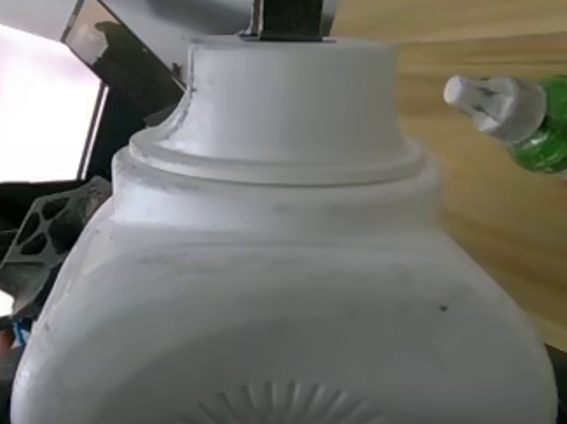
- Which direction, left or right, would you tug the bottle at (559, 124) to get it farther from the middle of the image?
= right
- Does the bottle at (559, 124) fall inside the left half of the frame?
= no
